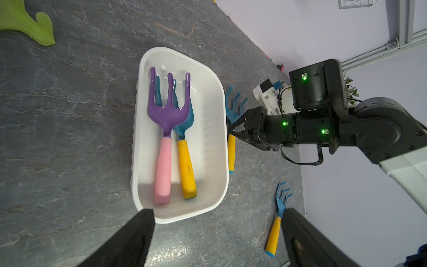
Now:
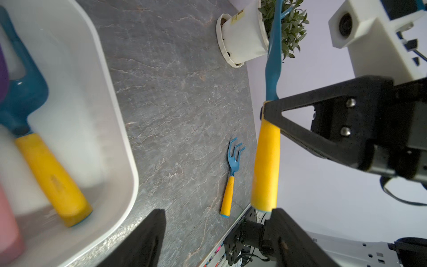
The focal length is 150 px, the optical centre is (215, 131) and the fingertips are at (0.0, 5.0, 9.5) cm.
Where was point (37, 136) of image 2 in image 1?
[186, 141]
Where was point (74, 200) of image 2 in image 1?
[192, 183]
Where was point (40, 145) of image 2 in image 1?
[186, 146]
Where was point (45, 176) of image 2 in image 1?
[185, 163]
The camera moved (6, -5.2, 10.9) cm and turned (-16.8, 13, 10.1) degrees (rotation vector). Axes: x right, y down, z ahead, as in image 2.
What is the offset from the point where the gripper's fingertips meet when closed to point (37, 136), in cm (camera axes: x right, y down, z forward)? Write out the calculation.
In image 1: (186, 141)
Lens distortion: small
With the camera's turn undone = (186, 141) rotated by (16.8, -13, -10.1) degrees = (146, 104)
Disparity in x = 146 - 37 = 109 px
Pixels from centre = 146 - 215 = -69 px
Depth = (focal length · move right - pixels from centre · move ahead) / disparity = (150 · 6 - (-69) · 10.9) / 109 = (900 - (-752.1)) / 109 = 1652.1 / 109 = 15.2 cm
Right of the camera = (x - centre x) · depth / focal length = (37 - 215) · 15.2 / 150 = -18.0 cm
Down from the camera = (y - centre y) · depth / focal length = (136 - 131) · 15.2 / 150 = 0.5 cm
From the fingertips = (right, down, depth) - fingertips = (-18.0, 0.5, 15.2) - (0.0, 5.0, 9.5) = (-18.0, -4.5, 5.7) cm
Between the fingers? no
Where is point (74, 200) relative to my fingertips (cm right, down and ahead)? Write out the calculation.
In image 1: (192, 183)
Lens distortion: small
With the camera's turn undone = (192, 183) rotated by (16.8, -13, -10.1) degrees = (164, 145)
Disparity in x = 164 - 74 = 90 px
Pixels from centre = 164 - 215 = -51 px
Depth = (focal length · move right - pixels from centre · move ahead) / disparity = (150 · 6 - (-51) · 10.9) / 90 = (900 - (-555.9)) / 90 = 1455.9 / 90 = 16.2 cm
Right of the camera ≈ -15.3 cm
Down from the camera ≈ 7.0 cm
From the fingertips = (right, down, depth) - fingertips = (-15.3, 7.0, 16.2) - (0.0, 5.0, 9.5) = (-15.3, 2.0, 6.7) cm
Between the fingers? no
